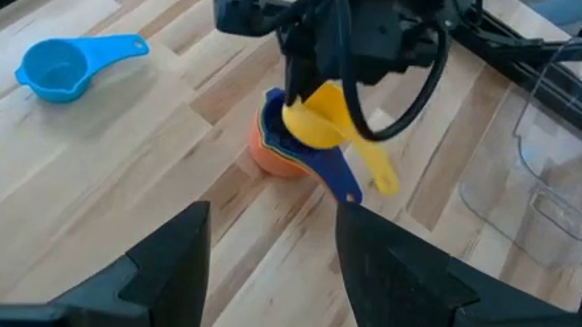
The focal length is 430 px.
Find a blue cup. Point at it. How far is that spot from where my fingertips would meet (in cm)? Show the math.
Where the fingertips would meet: pixel (280, 222), depth ≈ 11.0 cm
Blue cup: pixel (63, 59), depth ≈ 45.6 cm
Ahead = object depth - fingertip depth = 45.6 - 11.0 = 34.6 cm
Right of the fingertips ≈ -20.0 cm
Down from the fingertips ≈ -11.4 cm
Total distance = √(ahead² + right² + down²) = √(34.6² + (-20.0)² + (-11.4)²) = 41.6 cm
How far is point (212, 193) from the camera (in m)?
0.447
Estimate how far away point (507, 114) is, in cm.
59.5
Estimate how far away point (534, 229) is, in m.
0.516
